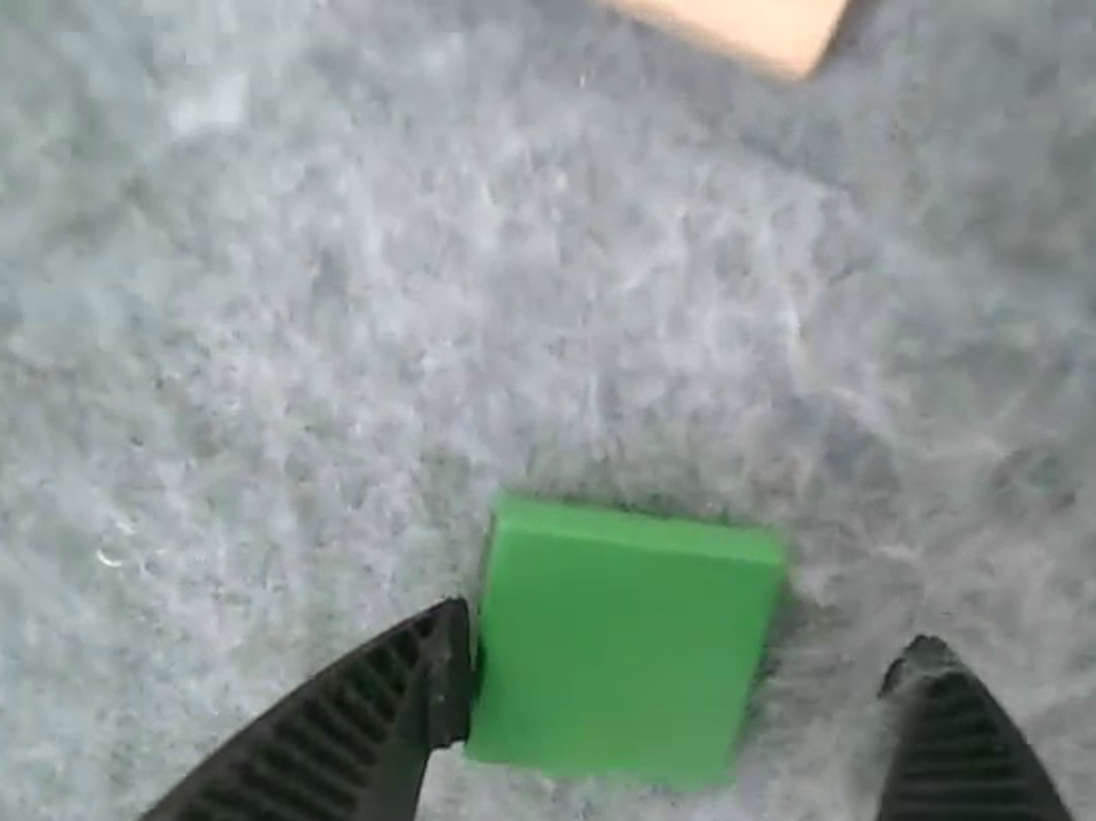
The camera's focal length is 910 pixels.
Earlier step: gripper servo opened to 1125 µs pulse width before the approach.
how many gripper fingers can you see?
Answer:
two
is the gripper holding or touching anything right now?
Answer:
left finger's against the green block, not gripped
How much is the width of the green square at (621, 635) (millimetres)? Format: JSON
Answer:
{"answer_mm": 36}
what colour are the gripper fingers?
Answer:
The gripper fingers are black.
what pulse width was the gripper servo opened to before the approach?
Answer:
1125 µs
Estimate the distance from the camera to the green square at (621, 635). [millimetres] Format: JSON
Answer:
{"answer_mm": 113}
